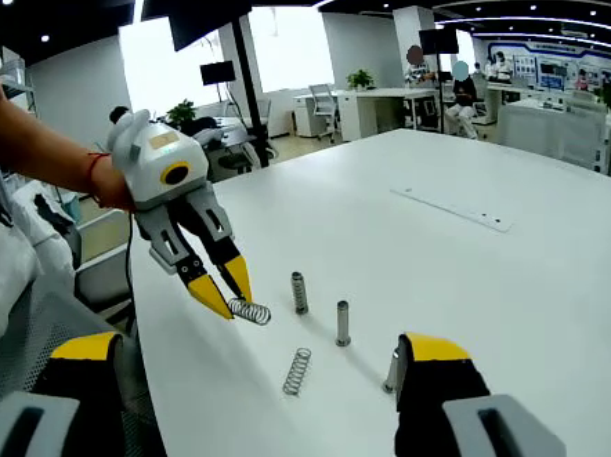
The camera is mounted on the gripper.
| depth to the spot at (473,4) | 402 cm |
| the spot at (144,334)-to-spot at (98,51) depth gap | 266 cm |
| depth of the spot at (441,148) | 92 cm |
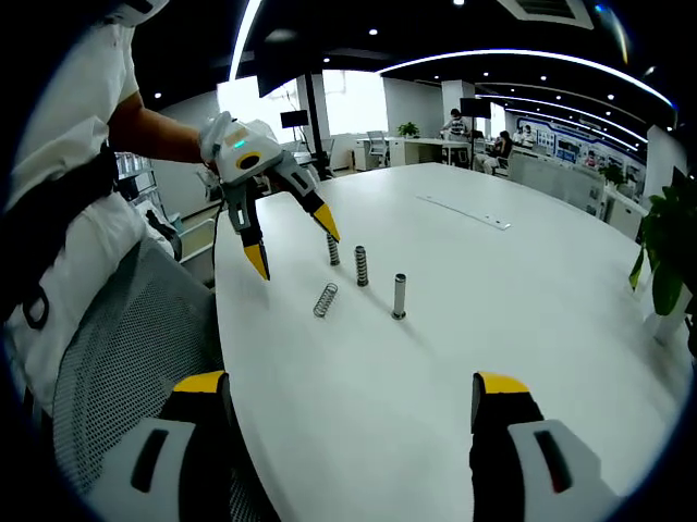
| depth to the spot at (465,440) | 14 cm |
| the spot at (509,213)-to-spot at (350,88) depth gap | 349 cm |
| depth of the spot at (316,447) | 15 cm |
